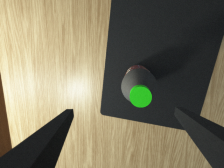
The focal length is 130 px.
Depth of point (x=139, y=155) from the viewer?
42.3 cm.
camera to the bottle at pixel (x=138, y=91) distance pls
17.3 cm.
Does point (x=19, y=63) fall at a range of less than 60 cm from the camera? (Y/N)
Y.
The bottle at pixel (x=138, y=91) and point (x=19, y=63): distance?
43.9 cm.
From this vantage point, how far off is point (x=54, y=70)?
41.2 cm.
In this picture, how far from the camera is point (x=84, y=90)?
40.9 cm.
